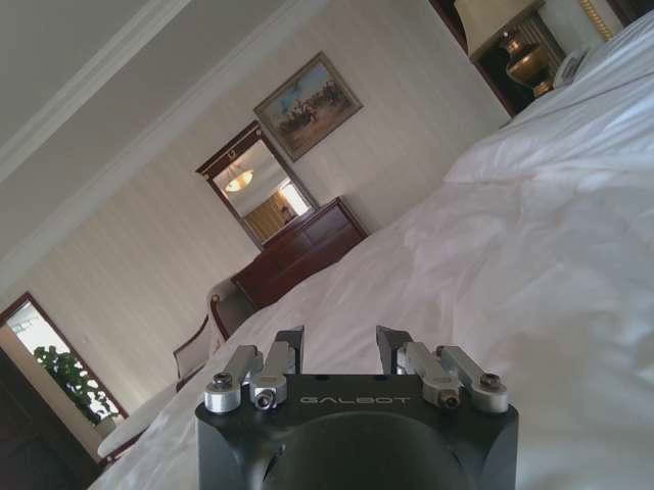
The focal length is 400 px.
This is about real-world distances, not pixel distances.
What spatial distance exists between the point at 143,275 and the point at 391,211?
254.7 centimetres

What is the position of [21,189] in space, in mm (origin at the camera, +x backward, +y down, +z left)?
(-3217, -480, 2440)

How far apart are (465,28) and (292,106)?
1755mm

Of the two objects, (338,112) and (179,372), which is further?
(179,372)

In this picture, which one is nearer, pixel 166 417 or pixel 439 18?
pixel 166 417

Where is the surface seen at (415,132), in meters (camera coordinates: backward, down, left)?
(-3.527, -1.027, -0.819)

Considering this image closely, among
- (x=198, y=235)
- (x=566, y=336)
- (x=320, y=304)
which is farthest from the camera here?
(x=198, y=235)

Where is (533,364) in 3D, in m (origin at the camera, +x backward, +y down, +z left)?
(-0.287, 0.084, -0.152)

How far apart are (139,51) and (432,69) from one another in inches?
91.53

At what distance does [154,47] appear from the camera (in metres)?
2.814

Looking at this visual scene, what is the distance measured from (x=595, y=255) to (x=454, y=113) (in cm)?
344.4

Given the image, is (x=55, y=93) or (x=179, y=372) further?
(x=179, y=372)

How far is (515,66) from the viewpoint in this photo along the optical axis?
2184 mm

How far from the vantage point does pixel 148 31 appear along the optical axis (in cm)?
265.9

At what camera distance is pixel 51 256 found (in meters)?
4.136

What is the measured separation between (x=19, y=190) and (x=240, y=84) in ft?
6.674

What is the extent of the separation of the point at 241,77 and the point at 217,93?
0.274 m

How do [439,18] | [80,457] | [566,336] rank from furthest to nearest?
[80,457], [439,18], [566,336]

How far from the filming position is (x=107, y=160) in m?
3.740

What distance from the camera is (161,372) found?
4166mm

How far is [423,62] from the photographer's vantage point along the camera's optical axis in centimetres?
343.4

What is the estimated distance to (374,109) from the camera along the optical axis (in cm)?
354.3

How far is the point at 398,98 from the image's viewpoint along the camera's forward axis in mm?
3505
